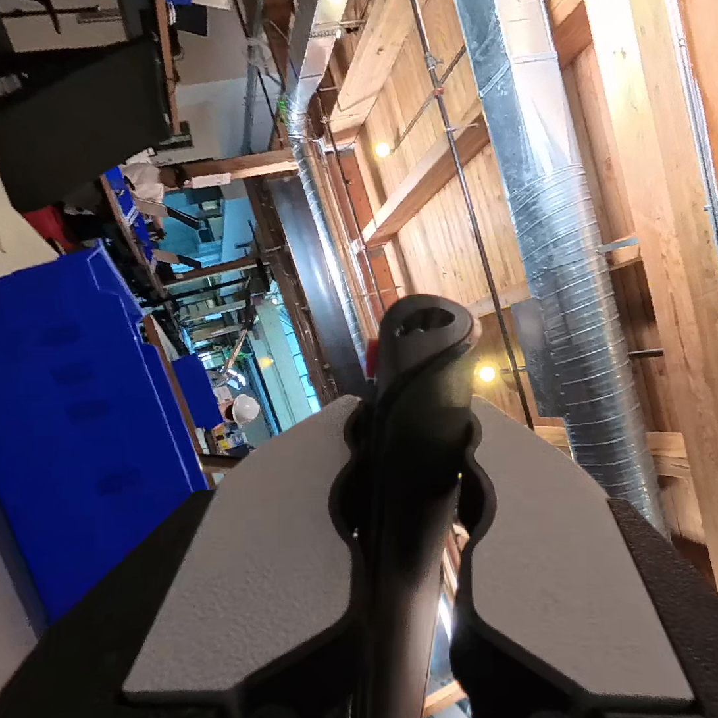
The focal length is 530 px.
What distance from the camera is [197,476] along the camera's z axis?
1.745 feet

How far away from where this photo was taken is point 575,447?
2.809 meters

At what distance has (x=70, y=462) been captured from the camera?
0.339 m

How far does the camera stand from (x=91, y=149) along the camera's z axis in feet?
4.710

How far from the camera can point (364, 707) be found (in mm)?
124

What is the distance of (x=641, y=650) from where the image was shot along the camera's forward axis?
5.9 centimetres

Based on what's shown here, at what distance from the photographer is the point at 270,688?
6.0cm

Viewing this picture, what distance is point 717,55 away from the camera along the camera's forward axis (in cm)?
245.0

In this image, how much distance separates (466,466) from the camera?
99 mm
